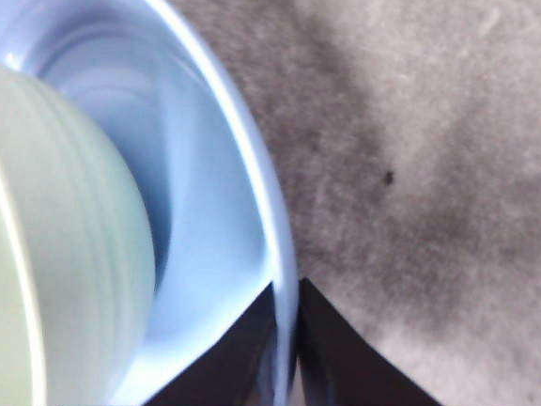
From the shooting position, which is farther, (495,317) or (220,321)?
(220,321)

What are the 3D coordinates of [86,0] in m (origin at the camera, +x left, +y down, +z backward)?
(0.060, -0.067, -0.141)

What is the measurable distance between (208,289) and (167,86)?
0.226 ft

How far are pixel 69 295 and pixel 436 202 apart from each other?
91 millimetres

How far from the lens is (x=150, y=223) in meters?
0.156

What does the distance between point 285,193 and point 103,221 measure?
0.171 feet

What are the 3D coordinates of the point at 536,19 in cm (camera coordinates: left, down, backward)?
(-5.8, -4.0, -9.0)

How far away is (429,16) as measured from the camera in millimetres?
101

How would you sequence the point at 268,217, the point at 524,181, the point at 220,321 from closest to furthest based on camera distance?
1. the point at 524,181
2. the point at 268,217
3. the point at 220,321

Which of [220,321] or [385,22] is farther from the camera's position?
[220,321]

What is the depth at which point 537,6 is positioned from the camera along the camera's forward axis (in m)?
0.089

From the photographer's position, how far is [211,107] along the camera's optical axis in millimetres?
130

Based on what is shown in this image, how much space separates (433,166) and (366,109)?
0.077 feet

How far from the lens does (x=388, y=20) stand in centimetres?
10.7

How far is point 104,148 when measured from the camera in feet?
0.415

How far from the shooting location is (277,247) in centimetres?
10.7

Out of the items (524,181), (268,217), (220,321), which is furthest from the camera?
(220,321)

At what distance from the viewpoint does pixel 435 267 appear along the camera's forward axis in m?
0.111

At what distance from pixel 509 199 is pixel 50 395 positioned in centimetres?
11.3

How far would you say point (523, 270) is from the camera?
10.0 cm

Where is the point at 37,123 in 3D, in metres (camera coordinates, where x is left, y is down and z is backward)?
(0.057, -0.019, -0.106)

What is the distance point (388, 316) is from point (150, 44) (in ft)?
0.366

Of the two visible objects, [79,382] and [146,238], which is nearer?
[79,382]
